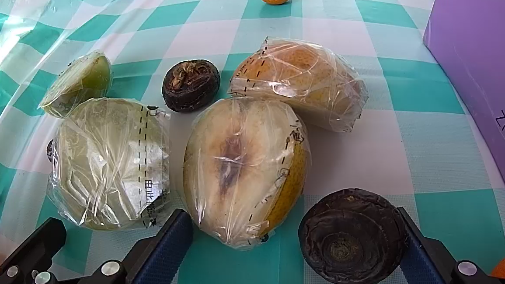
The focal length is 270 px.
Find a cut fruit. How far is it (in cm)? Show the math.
Position in the image: (245, 156)
Endpoints: (226, 243), (260, 100)
Span in pixels = √((260 - 226)² + (243 - 100)²) = 147 px
Physical span ≈ 5.7 cm
Depth = focal length · physical span / span in pixels = 270 · 5.7 / 147 = 10.5 cm
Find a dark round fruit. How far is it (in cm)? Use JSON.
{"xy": [353, 237], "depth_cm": 8.8}
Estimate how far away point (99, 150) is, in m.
0.10
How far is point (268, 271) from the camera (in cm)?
10.6
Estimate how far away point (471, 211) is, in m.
0.12
